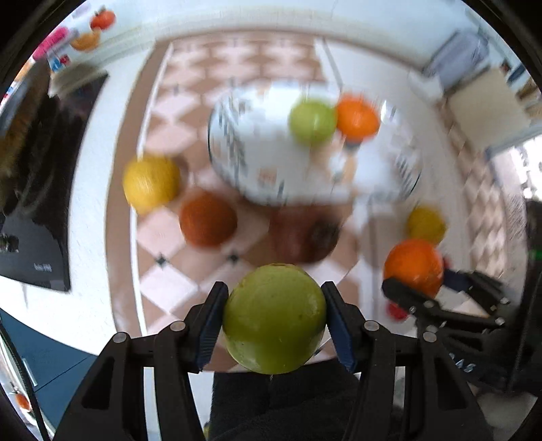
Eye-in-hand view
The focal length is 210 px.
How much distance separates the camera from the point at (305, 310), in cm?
approx. 9.2 centimeters
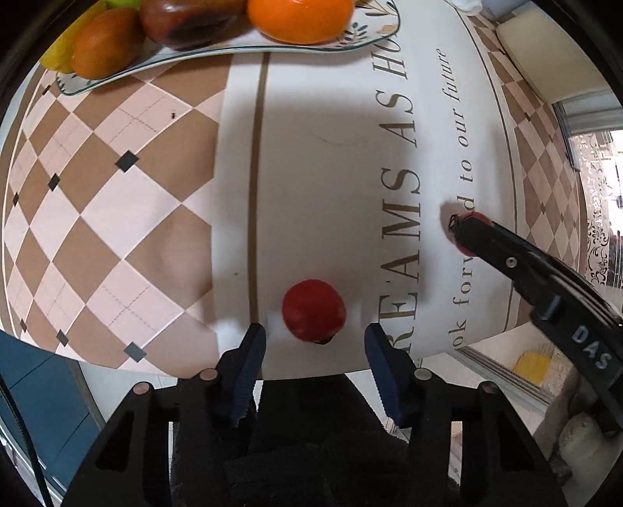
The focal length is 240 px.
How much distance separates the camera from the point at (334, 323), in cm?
approx. 11.0 centimeters
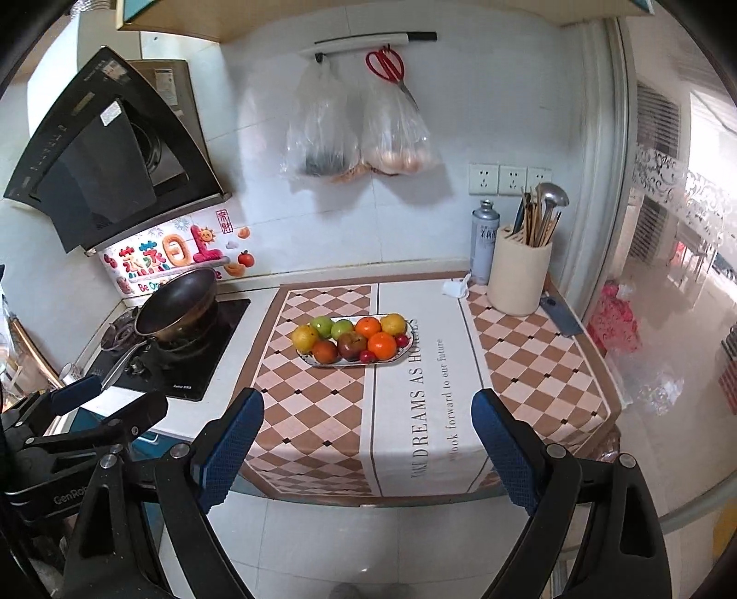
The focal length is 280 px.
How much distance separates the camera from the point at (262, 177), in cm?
approx. 68.9 centimeters
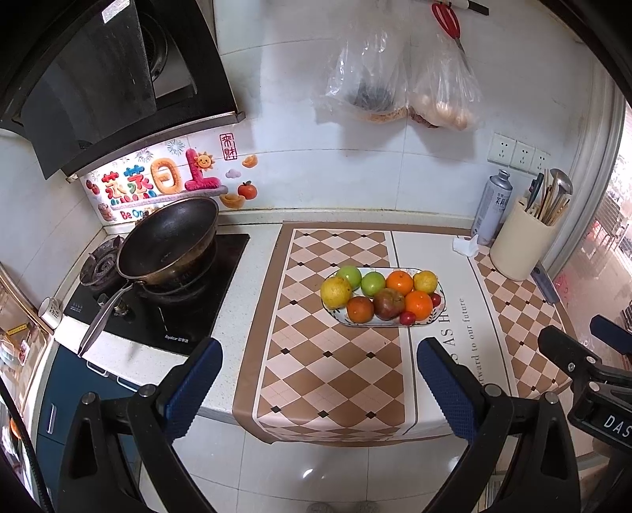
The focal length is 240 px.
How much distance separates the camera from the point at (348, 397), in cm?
approx. 38.0 centimeters
